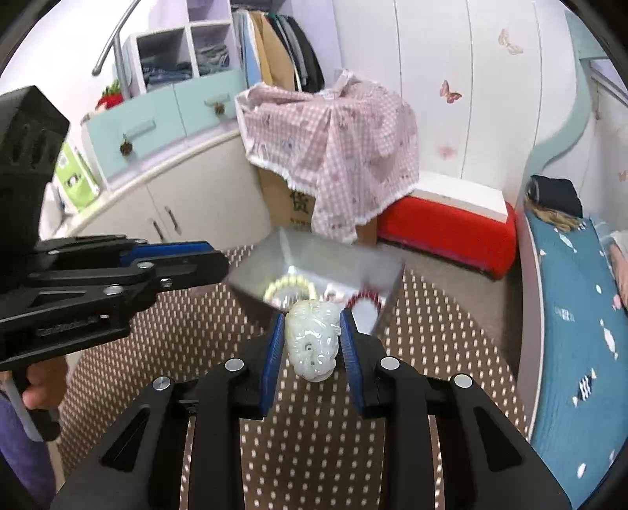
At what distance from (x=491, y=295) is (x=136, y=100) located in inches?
71.12

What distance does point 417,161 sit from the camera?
109.3cm

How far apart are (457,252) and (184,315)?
1.260 meters

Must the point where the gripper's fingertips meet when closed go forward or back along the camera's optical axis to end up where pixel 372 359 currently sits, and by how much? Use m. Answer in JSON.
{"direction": "back", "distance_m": 0.046}

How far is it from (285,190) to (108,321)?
3.335 feet

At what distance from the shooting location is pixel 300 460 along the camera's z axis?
0.148m

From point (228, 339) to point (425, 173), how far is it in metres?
1.370

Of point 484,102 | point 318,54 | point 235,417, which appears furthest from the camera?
point 318,54

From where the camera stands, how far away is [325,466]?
0.142 meters

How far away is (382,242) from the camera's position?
4.647 ft

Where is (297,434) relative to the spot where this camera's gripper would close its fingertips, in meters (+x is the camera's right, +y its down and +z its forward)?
(-0.011, 0.109, 0.037)

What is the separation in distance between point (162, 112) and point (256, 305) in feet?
3.003

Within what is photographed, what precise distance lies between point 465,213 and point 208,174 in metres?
1.156

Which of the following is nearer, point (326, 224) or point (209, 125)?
point (326, 224)

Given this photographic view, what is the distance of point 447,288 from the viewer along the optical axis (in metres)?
1.097

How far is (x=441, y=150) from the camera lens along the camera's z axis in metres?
1.136

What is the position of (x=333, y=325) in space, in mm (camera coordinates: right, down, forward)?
(12, 33, 121)

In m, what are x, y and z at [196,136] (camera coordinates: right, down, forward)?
(-0.474, -0.527, 0.845)

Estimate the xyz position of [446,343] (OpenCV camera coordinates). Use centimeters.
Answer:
(13.7, 8.2, 20.6)

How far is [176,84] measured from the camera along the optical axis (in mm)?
651

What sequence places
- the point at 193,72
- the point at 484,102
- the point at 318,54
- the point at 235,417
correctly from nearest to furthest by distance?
the point at 235,417
the point at 193,72
the point at 484,102
the point at 318,54

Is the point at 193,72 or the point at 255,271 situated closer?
the point at 255,271

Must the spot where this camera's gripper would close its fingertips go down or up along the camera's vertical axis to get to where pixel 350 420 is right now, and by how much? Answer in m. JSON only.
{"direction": "down", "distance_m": 0.097}

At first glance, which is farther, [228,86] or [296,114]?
[228,86]

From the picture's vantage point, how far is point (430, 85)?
3.027 feet

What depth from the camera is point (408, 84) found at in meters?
0.989

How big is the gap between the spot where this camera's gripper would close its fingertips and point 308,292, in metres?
0.146
